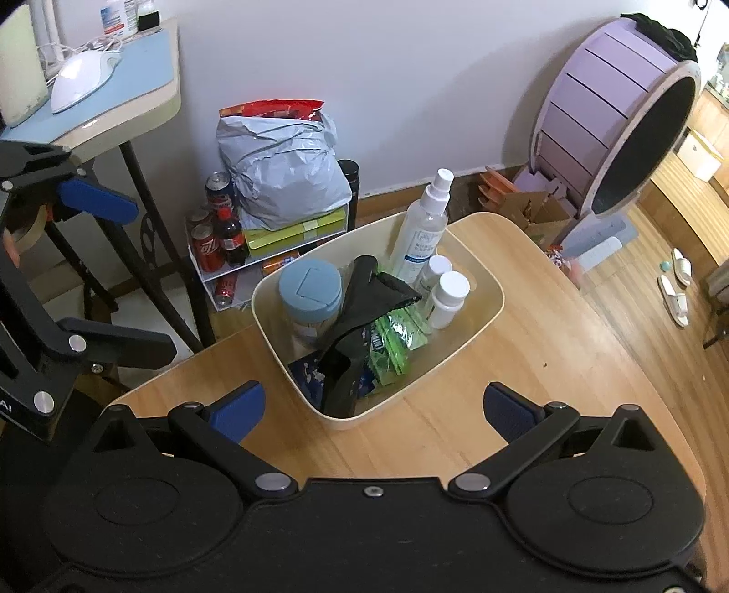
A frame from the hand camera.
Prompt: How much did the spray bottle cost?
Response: Can't tell from the photo

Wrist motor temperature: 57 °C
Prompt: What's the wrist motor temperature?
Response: 57 °C

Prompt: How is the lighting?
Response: Bright and fairly even

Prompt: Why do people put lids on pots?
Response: A lid keeps heat and steam in, so food cooks faster.

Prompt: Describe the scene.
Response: A cream bin holding a jar, white bottles, a black item and a green packet sits on a wooden table in a room. Black gripper parts with blue pads fill the bottom and left edges. Behind the table are a small shelf with cans and a bag, a plain wall and a wooden floor.

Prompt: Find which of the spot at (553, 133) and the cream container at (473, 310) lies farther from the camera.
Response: spot at (553, 133)

